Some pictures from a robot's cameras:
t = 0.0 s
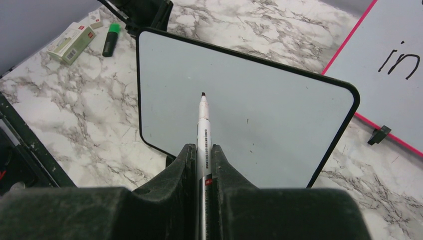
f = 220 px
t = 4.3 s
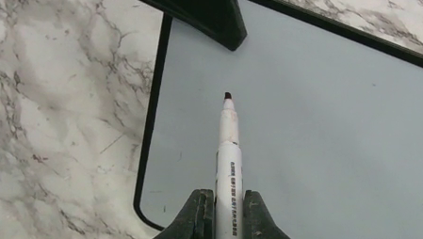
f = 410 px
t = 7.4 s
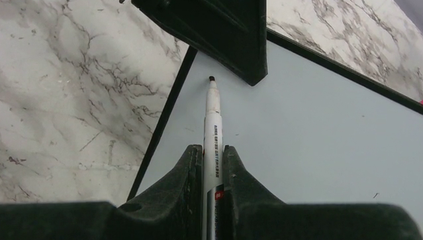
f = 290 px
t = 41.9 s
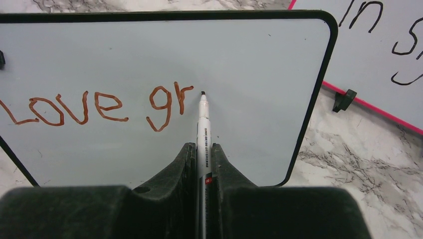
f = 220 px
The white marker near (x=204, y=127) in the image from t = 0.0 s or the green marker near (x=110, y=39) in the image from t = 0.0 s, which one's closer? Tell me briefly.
Looks like the white marker.
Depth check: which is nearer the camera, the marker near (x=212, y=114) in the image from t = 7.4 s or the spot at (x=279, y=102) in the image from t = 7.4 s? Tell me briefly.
Looks like the marker near (x=212, y=114) in the image from t = 7.4 s.
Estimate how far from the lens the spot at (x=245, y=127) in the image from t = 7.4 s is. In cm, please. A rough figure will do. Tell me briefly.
Roughly 21 cm from the viewpoint.
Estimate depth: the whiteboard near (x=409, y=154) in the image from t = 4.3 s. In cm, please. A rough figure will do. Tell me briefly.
The depth is 23 cm.
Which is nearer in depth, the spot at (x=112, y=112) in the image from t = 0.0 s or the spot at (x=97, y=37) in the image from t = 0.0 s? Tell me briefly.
I'd say the spot at (x=112, y=112) in the image from t = 0.0 s.
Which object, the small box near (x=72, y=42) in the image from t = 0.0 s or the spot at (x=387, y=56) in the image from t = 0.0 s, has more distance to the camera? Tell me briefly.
The small box near (x=72, y=42) in the image from t = 0.0 s is more distant.
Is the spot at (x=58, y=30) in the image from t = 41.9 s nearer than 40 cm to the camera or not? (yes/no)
Yes.
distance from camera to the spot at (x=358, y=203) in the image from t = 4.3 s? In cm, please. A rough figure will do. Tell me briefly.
Around 26 cm.
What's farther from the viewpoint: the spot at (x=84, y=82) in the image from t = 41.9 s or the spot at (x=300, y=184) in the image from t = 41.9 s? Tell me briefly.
The spot at (x=300, y=184) in the image from t = 41.9 s.
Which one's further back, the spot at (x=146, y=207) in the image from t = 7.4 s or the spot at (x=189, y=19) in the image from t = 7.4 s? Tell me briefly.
The spot at (x=189, y=19) in the image from t = 7.4 s lies farther out.
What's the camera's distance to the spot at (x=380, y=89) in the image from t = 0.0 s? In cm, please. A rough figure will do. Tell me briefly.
36 cm from the camera.
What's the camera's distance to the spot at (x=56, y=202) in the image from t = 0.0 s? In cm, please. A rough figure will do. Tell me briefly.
3 cm.
